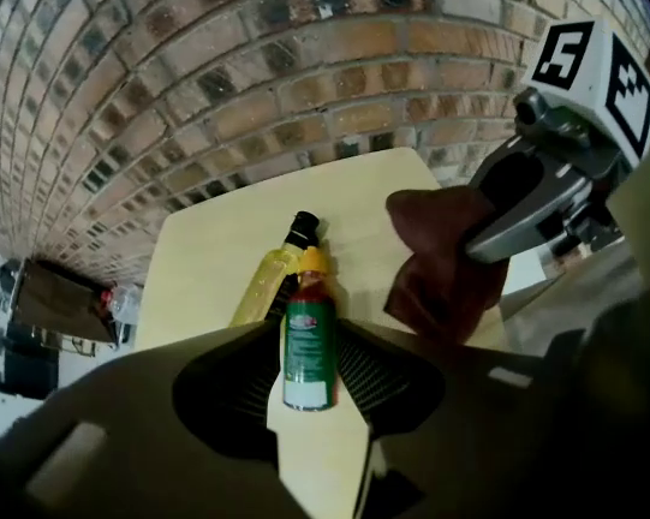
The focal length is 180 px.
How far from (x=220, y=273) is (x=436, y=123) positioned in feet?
1.551

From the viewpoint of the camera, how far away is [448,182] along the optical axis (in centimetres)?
41.4

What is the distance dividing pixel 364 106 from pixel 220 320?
1.310 feet

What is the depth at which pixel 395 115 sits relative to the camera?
243 mm

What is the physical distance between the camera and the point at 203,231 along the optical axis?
31.6 cm

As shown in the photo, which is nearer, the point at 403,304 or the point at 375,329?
the point at 375,329

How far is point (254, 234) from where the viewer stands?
0.941 feet

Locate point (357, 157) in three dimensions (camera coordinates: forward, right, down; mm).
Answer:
(312, 66, -192)

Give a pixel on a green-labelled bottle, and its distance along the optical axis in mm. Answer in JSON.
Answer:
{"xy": [310, 347], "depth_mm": 168}

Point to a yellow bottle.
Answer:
(261, 281)

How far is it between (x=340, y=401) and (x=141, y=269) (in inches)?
43.22

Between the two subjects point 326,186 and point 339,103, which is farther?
point 326,186

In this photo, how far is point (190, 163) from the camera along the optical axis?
0.262 metres

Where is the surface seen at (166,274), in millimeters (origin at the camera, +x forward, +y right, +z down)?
(294, -322, 41)

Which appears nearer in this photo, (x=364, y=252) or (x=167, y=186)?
(x=364, y=252)

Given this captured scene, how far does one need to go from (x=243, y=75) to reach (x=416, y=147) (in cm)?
33.5

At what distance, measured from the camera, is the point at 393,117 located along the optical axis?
24.5 cm

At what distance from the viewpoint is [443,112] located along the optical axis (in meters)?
0.234

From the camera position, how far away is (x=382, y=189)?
274mm
